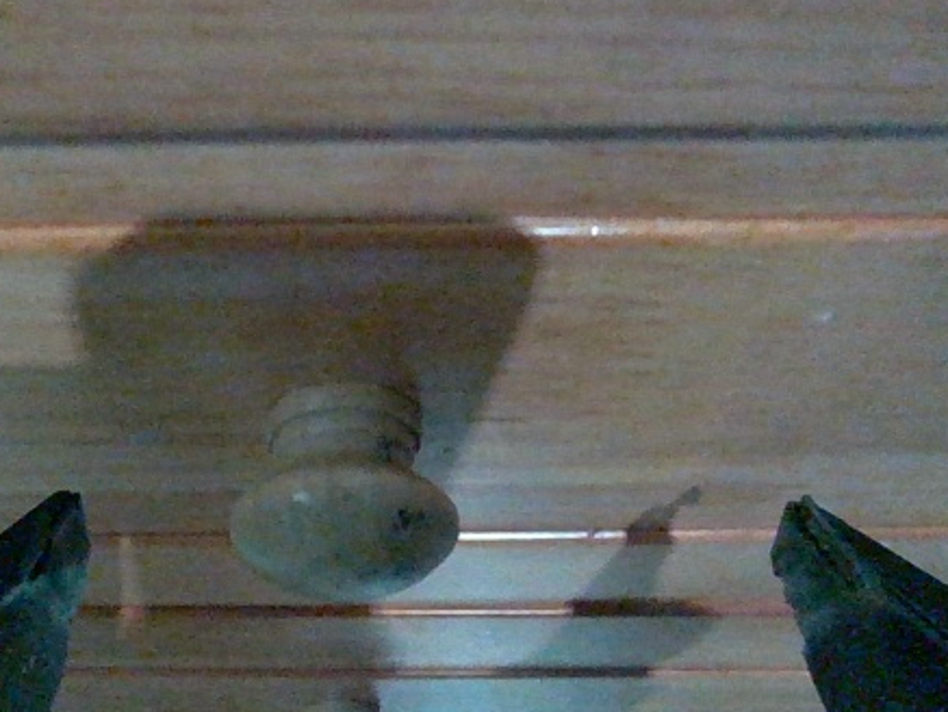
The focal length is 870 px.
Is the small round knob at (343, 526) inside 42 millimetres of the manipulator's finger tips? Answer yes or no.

Yes.

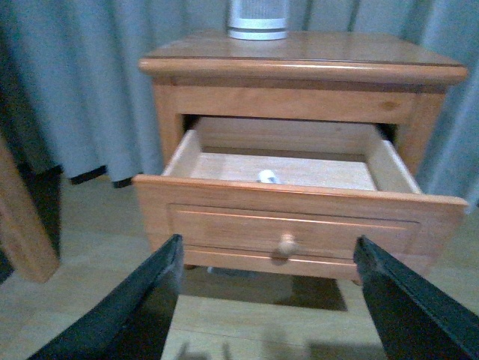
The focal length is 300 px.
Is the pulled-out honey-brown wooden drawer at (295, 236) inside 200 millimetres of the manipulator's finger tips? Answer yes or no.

No.

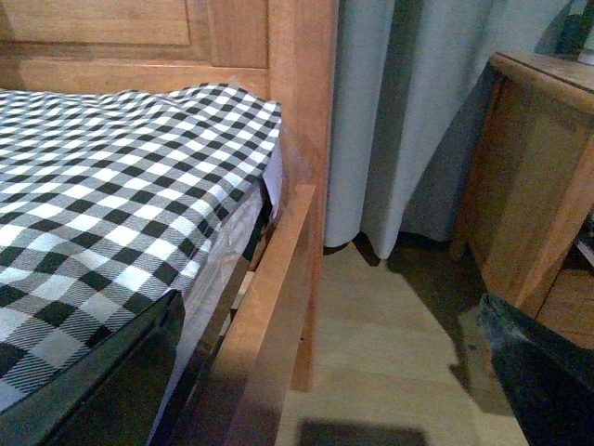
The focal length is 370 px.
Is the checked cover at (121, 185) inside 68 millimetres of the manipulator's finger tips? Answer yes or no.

No.

